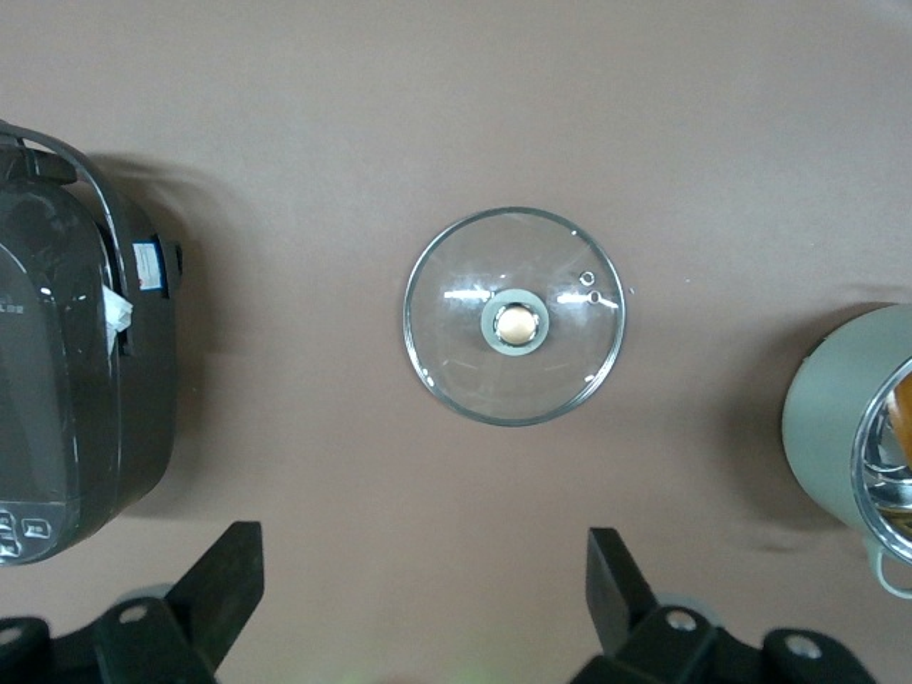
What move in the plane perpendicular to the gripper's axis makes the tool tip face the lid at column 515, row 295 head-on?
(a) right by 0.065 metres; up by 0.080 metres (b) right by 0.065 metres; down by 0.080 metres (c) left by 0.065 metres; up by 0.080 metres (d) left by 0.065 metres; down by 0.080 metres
a
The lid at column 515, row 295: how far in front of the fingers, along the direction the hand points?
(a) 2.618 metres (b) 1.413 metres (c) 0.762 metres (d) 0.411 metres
d
